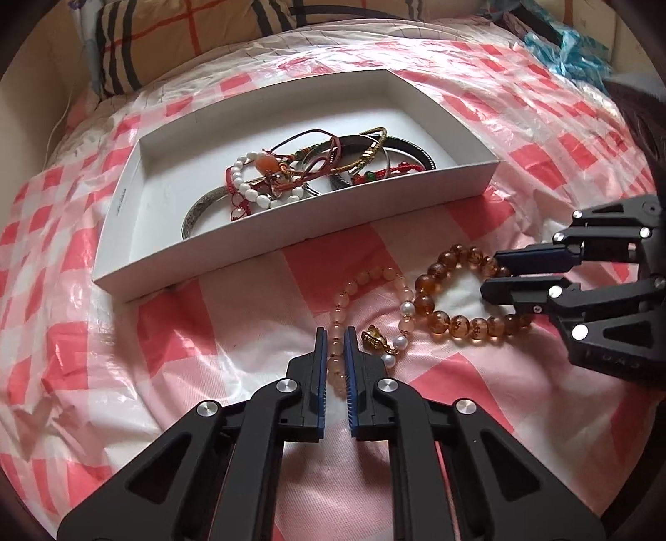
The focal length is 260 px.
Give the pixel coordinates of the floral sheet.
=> no floral sheet visible
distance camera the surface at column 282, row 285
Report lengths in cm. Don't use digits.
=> fourteen centimetres
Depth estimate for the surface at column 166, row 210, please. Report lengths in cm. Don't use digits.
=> eighteen centimetres
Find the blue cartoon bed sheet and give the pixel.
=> not visible
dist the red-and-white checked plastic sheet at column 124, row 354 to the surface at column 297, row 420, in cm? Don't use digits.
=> fourteen centimetres
